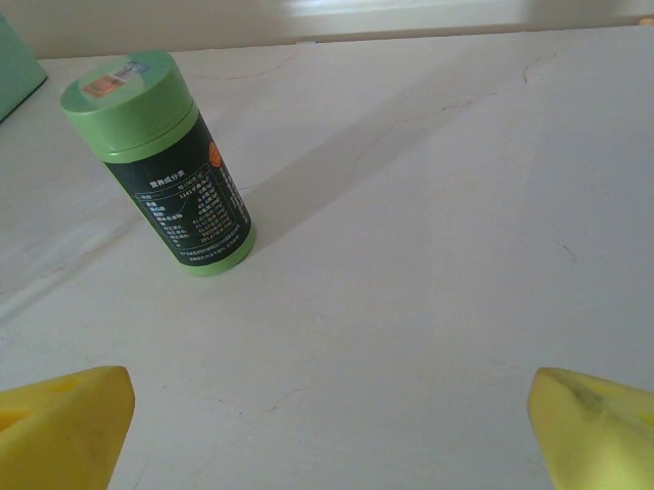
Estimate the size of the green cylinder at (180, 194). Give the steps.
Real size ≈ 11.3 cm
Opposite edges: (106, 63), (223, 270)
Size in pixels = √((223 - 106)² + (270 - 63)²) = 238 px
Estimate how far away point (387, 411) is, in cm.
16.1
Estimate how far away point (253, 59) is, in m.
0.411
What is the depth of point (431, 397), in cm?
16.1
